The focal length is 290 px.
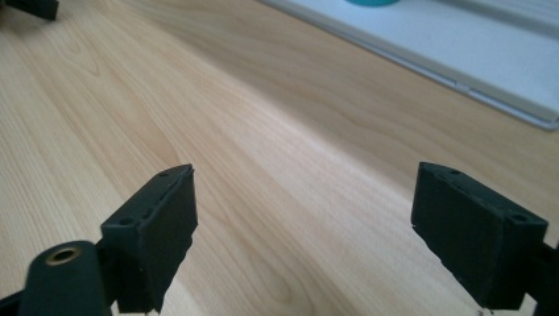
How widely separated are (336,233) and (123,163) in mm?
149

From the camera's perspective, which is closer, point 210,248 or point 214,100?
point 210,248

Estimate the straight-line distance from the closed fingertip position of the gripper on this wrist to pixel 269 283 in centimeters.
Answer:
6.9

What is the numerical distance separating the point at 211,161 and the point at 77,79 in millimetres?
167

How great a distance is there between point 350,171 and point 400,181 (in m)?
0.030

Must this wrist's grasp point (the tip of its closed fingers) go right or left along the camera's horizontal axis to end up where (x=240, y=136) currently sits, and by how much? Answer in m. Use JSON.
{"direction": "left", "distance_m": 0.036}

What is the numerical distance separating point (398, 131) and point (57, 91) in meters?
0.283

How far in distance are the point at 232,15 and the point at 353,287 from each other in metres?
0.274

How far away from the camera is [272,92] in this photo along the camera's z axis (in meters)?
0.224

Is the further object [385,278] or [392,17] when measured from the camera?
[392,17]

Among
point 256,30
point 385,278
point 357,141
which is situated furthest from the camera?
point 256,30

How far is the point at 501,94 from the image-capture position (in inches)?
7.65

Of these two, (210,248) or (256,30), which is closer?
(210,248)

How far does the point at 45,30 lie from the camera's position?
309mm

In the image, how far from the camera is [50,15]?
30.8 centimetres

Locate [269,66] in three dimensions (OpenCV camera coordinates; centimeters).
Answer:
(-0.8, -7.7, 24.3)

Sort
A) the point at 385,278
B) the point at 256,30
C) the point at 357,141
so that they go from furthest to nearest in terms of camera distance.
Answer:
the point at 256,30
the point at 357,141
the point at 385,278

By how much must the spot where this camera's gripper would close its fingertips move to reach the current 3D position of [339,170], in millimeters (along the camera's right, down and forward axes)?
(29, 2, 69)

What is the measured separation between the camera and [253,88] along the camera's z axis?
228 mm

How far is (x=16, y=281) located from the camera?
15.7 cm

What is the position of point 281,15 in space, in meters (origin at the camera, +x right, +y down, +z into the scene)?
(0.002, -0.142, 0.285)

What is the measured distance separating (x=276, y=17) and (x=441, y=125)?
18.6cm

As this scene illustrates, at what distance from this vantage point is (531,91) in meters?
0.187

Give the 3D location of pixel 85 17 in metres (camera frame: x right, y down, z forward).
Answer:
(-0.218, -0.157, 0.319)

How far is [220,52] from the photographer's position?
260 mm

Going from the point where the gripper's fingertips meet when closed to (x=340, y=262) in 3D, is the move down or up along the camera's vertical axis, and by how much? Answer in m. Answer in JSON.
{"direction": "down", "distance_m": 0.049}

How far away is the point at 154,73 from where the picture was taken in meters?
0.251
